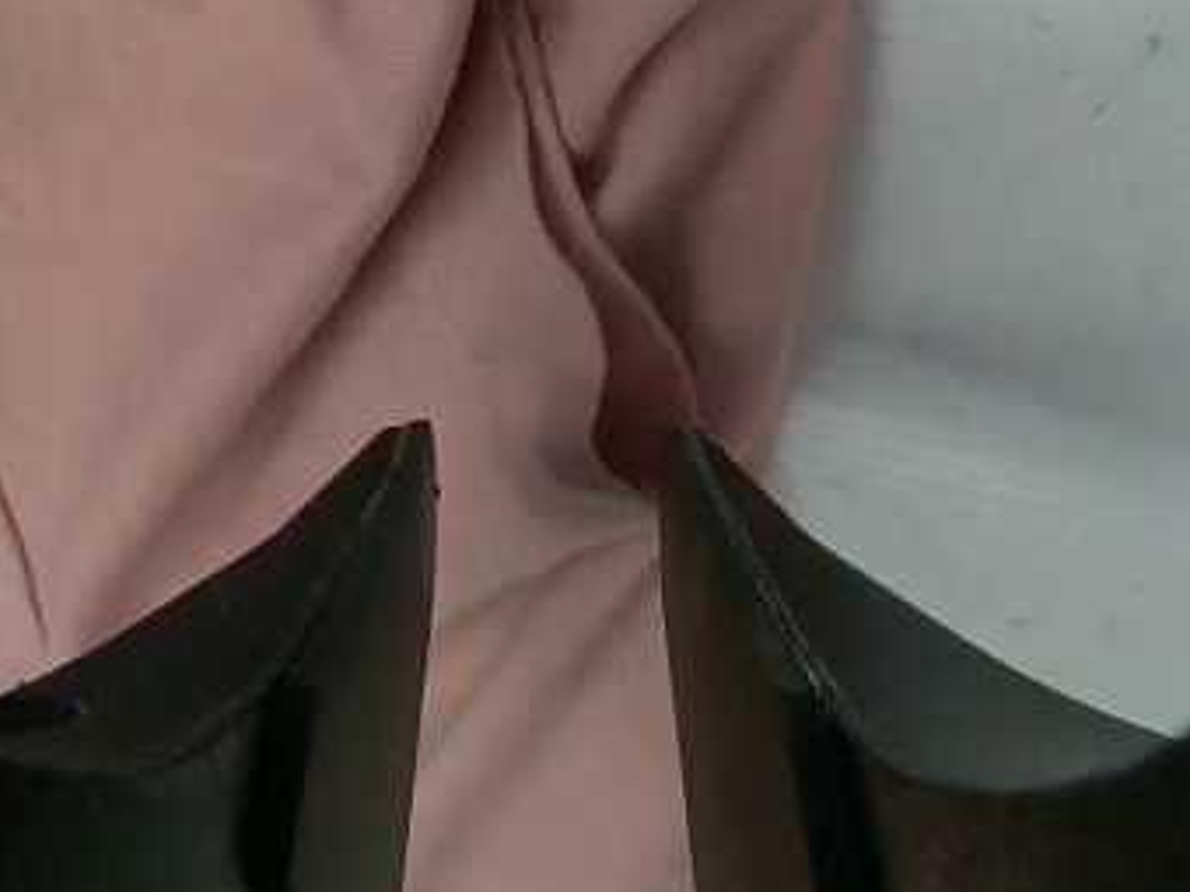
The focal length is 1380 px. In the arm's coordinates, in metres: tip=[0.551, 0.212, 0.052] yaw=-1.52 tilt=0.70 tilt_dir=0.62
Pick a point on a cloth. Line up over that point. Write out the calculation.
Cloth: at (638, 390)
Spot straight below the gripper: (612, 392)
Error right in the image: about 0.002 m
Error up in the image: about 0.000 m
Image right, in the arm's axes = (cos(yaw), sin(yaw)) = (cos(-1.52), sin(-1.52)) = (0.051, -0.999)
Image up, in the arm's axes = (-sin(yaw), cos(yaw)) = (0.999, 0.051)
Move = error right * image right + error up * image up = 0.002 * (0.051, -0.999) + 0.000 * (0.999, 0.051) = (0.000, -0.002) m
Goal = tip + move = (0.551, 0.212) + (0.000, -0.002) = (0.551, 0.210) m
Distance to move = sqrt(0.000^2 + (-0.002)^2) = 0.002 m
Lined up before the move (within 0.02 m)? 0.002 < 0.02, so yes
